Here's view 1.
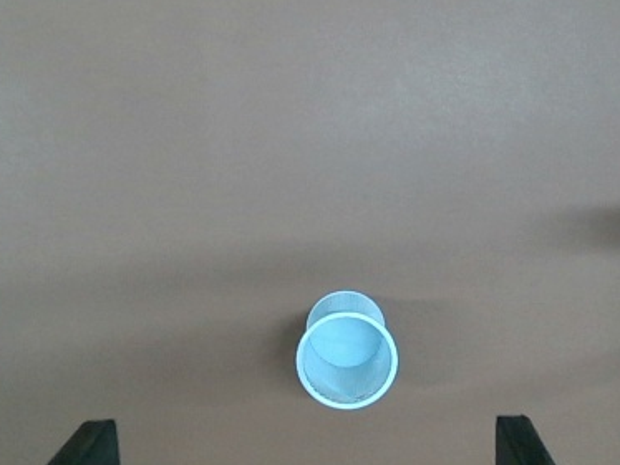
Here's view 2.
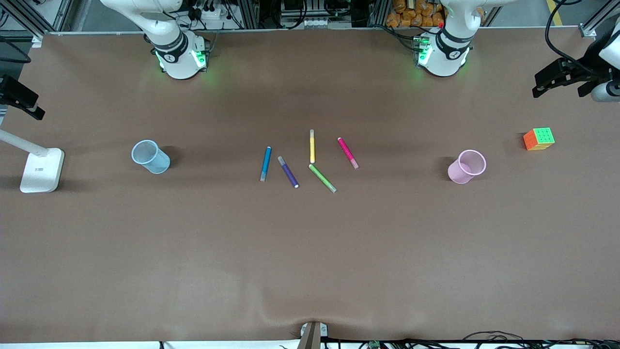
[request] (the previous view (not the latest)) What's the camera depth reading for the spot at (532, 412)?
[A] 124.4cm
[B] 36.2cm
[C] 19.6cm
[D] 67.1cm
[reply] D
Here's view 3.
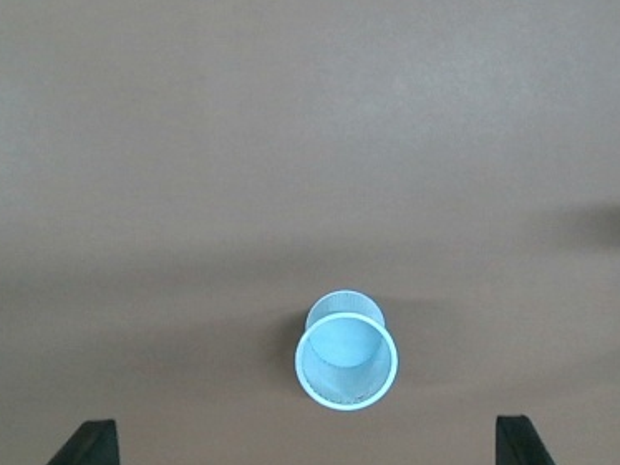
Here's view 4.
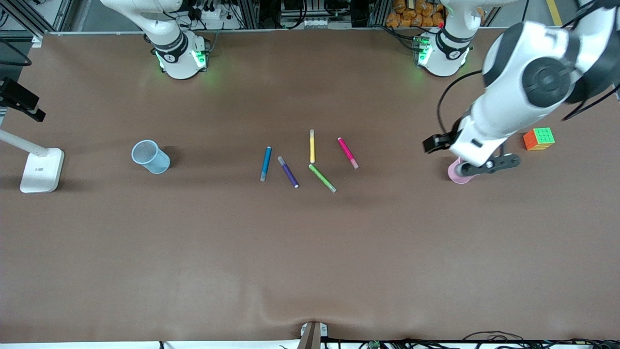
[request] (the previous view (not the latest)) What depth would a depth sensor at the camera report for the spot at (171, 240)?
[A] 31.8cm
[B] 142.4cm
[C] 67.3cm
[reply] C
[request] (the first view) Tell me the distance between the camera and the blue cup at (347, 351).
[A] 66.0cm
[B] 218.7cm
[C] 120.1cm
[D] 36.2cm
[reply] A
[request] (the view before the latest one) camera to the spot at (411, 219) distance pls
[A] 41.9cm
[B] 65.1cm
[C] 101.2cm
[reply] B
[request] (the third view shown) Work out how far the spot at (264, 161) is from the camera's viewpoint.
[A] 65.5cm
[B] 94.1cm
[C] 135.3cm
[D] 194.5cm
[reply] A
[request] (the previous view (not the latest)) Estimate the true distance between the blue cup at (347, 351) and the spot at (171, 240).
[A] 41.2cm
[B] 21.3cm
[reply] B
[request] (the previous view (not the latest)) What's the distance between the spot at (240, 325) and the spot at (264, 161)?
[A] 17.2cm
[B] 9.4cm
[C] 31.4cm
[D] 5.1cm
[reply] A
